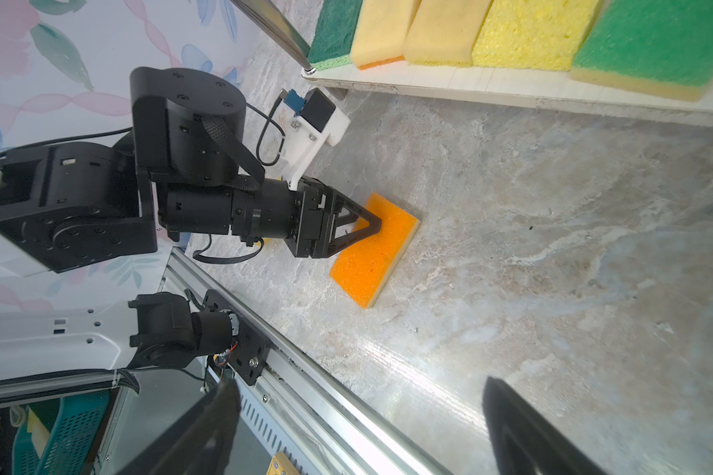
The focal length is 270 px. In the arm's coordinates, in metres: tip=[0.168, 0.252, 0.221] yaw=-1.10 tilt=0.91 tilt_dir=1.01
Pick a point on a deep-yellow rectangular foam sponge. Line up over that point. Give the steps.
Deep-yellow rectangular foam sponge: pixel (451, 13)
Spot straight below the gripper: (479, 347)
Gap right in the image ≈ 0.027 m (measured in the arm's xy plane; from this camera angle, the point appears left of the landing spot)
Gap up in the image ≈ 0.270 m
Image right, in the arm's axes = (cos(yaw), sin(yaw)) = (cos(-1.10), sin(-1.10)) = (0.454, -0.891)
Image up, in the arm's axes = (-sin(yaw), cos(yaw)) = (0.891, 0.454)
Move = gap right × image right + gap up × image up = 0.027 × (0.454, -0.891) + 0.270 × (0.891, 0.454) = (0.253, 0.099) m
Target = tip + move = (0.168, 0.252) + (0.253, 0.099) = (0.421, 0.351) m
Distance to move = √(0.253² + 0.099²) = 0.272 m
Lined up to begin with (within 0.02 m)? 0.272 ≥ 0.02, so no
